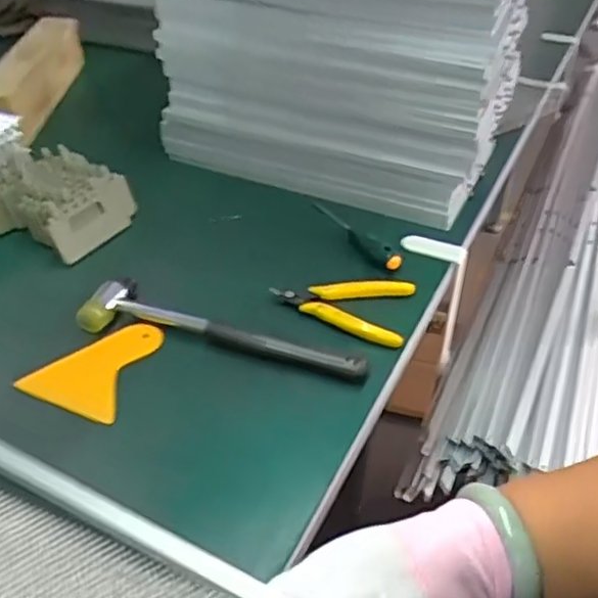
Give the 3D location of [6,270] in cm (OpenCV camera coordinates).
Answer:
(-27.4, -2.6, 63.2)

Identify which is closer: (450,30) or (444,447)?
(450,30)

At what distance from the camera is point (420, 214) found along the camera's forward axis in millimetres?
679

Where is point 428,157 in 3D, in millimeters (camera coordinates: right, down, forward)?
(124, -135, 637)

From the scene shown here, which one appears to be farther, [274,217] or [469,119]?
[274,217]

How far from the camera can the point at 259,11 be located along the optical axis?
0.664 m

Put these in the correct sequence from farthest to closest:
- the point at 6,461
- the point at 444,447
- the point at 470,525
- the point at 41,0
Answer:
the point at 41,0, the point at 444,447, the point at 6,461, the point at 470,525

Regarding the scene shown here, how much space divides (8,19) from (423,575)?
3.746 feet

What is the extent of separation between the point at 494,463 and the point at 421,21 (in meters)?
0.416

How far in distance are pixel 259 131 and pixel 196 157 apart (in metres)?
0.094

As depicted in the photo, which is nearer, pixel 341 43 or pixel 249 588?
pixel 249 588

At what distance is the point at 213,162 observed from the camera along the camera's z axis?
0.762 m

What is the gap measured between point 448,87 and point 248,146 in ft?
0.760

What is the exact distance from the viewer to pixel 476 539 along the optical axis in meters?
0.323

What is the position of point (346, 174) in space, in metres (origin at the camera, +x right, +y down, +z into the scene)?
(0.049, -0.128, 0.687)

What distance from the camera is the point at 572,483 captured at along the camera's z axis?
1.123 ft

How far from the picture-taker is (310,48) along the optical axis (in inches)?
25.11

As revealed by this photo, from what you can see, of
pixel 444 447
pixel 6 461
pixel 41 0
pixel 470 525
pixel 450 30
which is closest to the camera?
pixel 470 525

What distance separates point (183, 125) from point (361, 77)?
21.8 centimetres

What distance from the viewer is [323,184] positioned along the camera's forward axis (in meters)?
0.709

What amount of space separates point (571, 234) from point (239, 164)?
1.531 ft

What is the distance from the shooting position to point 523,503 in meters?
0.343

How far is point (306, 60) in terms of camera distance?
646 millimetres
